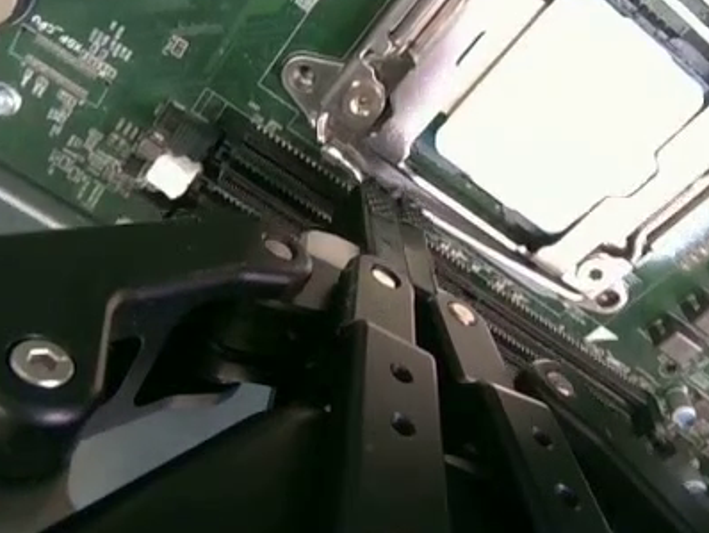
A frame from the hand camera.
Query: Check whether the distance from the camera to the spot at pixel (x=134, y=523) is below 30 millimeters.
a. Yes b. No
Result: b. No
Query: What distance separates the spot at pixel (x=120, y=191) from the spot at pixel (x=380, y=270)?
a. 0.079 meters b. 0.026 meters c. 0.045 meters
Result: a. 0.079 meters
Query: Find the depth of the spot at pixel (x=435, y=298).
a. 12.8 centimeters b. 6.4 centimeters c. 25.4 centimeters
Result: a. 12.8 centimeters
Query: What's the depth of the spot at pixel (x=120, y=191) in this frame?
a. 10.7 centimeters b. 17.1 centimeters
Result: b. 17.1 centimeters
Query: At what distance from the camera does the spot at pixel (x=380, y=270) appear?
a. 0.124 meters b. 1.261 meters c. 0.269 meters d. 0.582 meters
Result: a. 0.124 meters
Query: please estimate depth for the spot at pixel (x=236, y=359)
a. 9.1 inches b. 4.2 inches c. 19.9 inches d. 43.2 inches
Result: b. 4.2 inches
